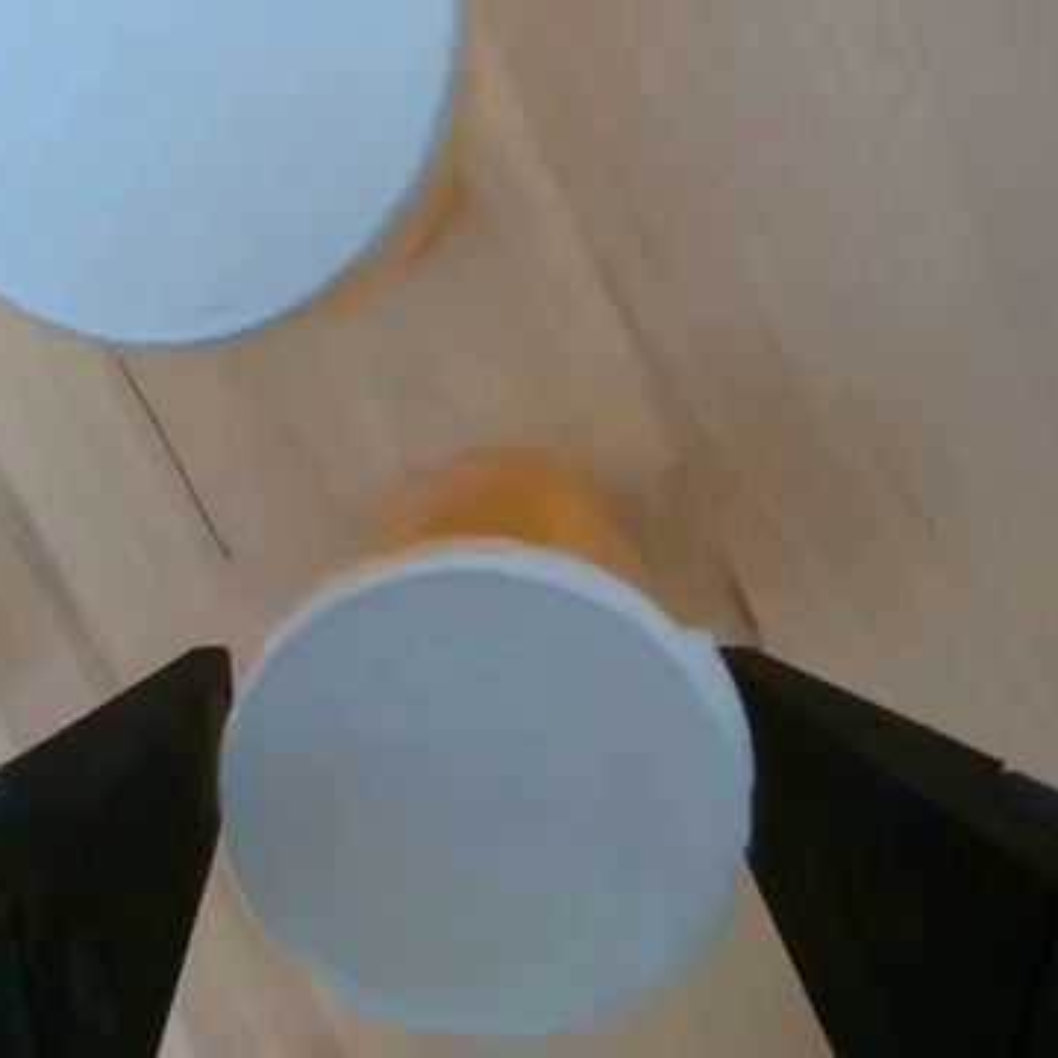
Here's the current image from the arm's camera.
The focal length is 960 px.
> open gripper how much for the wide-capped amber medicine bottle?
4.3 cm
